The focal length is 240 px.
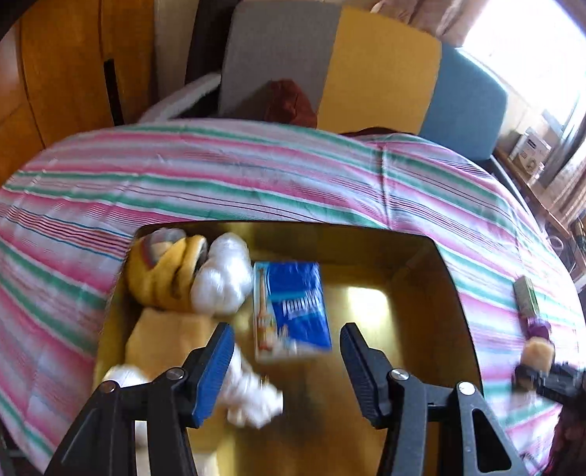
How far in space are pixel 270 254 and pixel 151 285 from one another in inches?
4.21

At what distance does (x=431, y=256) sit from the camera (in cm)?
20.6

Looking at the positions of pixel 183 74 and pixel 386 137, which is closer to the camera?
pixel 386 137

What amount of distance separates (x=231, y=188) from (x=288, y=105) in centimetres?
53.5

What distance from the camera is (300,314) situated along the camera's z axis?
163 mm

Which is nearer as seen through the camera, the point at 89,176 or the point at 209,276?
the point at 209,276

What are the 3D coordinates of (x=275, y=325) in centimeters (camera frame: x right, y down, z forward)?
(-1.2, 5.9, 15.5)

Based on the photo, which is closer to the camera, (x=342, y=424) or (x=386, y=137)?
(x=342, y=424)

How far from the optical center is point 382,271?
23.9cm

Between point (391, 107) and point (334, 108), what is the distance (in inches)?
7.99

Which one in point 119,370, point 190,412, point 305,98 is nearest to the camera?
point 190,412

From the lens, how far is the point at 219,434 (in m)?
0.128

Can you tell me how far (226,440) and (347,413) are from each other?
3.79 inches

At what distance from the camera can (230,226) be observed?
0.193 m

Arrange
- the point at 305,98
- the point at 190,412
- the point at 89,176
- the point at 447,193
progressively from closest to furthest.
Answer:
1. the point at 190,412
2. the point at 89,176
3. the point at 447,193
4. the point at 305,98

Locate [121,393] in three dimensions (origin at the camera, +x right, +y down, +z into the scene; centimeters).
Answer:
(-6.1, 5.3, 5.6)

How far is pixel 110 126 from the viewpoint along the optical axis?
747 mm

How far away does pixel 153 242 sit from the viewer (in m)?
0.155

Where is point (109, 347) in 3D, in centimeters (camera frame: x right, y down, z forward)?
(-12.7, 7.2, 11.8)

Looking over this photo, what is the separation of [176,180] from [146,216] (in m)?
0.069

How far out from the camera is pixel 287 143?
0.366 metres

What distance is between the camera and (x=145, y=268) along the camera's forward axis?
0.151 metres

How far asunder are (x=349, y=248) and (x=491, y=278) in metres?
0.265
